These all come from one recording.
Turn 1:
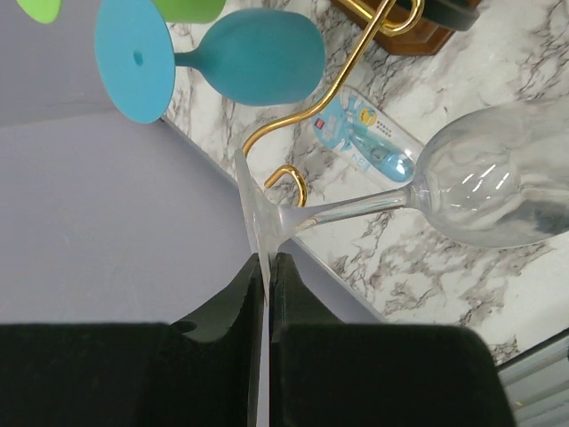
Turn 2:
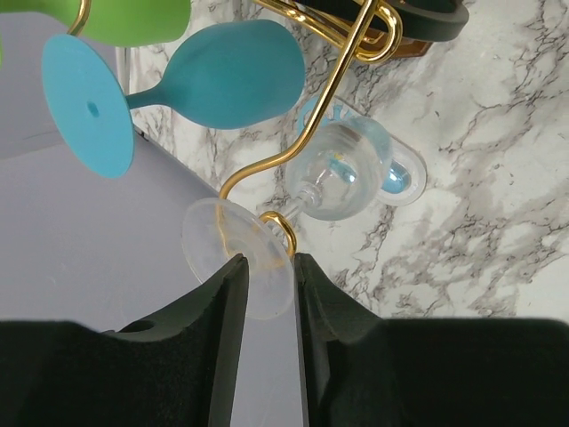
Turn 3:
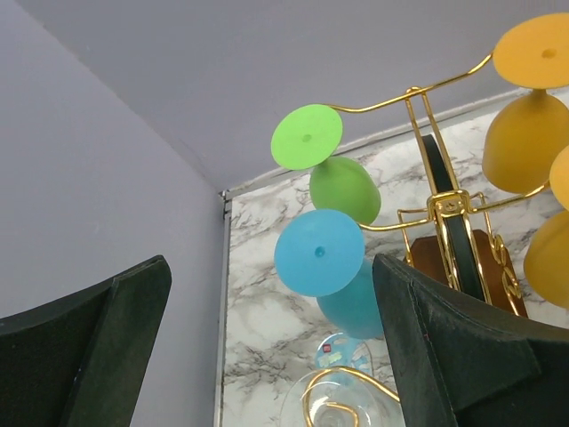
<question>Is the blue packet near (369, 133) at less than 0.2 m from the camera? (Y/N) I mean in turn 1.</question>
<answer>N</answer>
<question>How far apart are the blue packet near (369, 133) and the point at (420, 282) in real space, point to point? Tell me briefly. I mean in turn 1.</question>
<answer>Around 0.201 m, point to point.</answer>
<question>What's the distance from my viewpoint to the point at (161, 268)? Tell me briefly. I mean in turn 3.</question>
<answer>It's roughly 0.137 m from the lens.</answer>
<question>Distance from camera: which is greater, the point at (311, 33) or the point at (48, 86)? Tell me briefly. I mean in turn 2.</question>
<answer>The point at (311, 33), I'd say.</answer>
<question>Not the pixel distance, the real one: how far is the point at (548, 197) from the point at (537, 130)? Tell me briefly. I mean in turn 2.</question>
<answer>0.063 m or so.</answer>
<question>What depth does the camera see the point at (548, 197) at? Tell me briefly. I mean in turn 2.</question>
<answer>Maybe 0.313 m.</answer>
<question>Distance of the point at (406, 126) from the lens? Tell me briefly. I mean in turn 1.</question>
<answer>About 0.392 m.</answer>
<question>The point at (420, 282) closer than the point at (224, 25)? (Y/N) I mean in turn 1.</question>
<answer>N</answer>
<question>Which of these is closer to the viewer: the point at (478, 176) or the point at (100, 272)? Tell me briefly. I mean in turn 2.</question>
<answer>The point at (478, 176) is closest.</answer>
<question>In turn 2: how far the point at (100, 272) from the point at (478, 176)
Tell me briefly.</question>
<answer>approx 0.463 m</answer>
